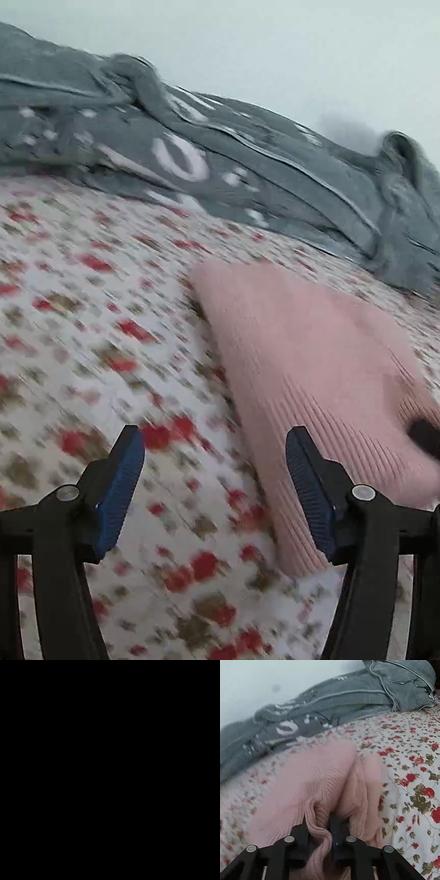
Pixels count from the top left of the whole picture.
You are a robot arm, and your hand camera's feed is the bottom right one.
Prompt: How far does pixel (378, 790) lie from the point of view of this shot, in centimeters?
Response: 14.5 centimeters from the camera.

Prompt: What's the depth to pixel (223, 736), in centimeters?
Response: Approximately 52.0 centimeters.

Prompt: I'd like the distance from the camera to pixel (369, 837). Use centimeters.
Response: About 10.9 centimeters from the camera.

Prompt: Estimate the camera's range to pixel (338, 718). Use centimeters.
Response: About 47.3 centimeters from the camera.

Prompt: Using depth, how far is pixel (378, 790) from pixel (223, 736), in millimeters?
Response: My estimate is 818 millimeters.

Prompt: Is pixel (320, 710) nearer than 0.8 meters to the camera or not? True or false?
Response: True.

